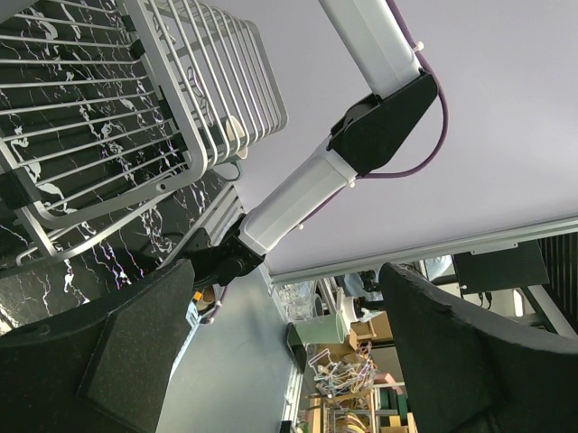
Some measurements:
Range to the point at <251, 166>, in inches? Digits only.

32.8

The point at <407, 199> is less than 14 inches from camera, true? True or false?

false

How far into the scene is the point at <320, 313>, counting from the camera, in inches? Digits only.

47.0

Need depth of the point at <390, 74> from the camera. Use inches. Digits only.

15.1

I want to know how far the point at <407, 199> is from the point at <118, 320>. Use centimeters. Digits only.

78.5

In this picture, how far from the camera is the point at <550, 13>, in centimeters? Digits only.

60.3

